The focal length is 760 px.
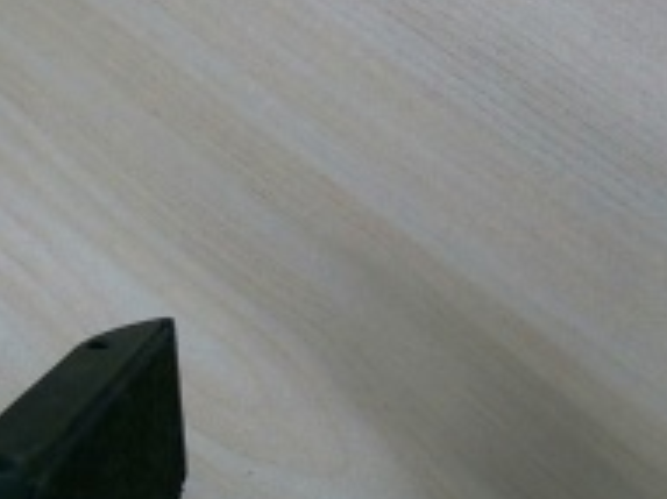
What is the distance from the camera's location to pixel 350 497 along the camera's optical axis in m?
0.16

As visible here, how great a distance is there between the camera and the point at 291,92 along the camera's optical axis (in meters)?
0.17

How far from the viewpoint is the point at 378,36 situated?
0.17 metres

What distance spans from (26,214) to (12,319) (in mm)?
24

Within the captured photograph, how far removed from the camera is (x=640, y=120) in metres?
0.15

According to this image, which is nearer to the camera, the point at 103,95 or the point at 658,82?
the point at 658,82

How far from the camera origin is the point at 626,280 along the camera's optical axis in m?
0.15

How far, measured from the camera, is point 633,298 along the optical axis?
0.491 feet

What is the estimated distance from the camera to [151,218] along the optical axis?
173mm

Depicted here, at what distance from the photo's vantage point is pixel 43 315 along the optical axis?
0.18 metres

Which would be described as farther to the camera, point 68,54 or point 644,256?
point 68,54

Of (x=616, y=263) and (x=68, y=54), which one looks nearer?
(x=616, y=263)

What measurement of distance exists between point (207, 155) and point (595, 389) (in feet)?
0.32

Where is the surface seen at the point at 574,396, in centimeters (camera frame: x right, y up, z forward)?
(5.0, -3.0, 15.0)

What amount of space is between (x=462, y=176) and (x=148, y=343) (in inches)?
3.49

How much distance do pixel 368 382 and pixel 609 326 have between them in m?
0.05

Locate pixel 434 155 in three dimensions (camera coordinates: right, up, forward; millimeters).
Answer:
(22, 20, 162)

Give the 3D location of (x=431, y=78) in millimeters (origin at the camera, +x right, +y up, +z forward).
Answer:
(21, 36, 164)

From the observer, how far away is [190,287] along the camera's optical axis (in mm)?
170

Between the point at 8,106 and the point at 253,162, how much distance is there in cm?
6.0

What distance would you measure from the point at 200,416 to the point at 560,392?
7.7cm
